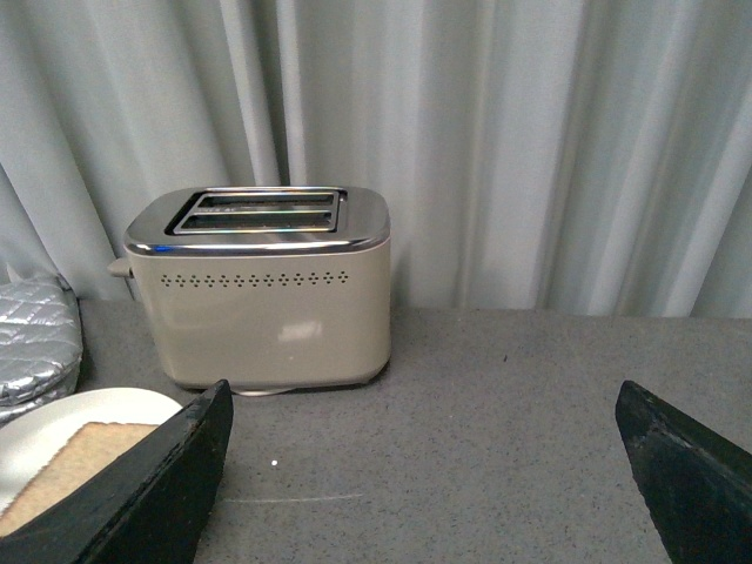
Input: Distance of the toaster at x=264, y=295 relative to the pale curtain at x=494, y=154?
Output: That's roughly 34.2 centimetres.
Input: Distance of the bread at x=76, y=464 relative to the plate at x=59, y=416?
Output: That's roughly 14.4 centimetres.
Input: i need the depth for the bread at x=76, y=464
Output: Maybe 32.8 centimetres.
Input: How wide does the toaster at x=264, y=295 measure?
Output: Just about 23.3 centimetres.
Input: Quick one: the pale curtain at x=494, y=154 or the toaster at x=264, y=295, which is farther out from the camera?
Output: The pale curtain is further away.
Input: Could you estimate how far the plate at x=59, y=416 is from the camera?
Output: Maybe 44.0 centimetres.
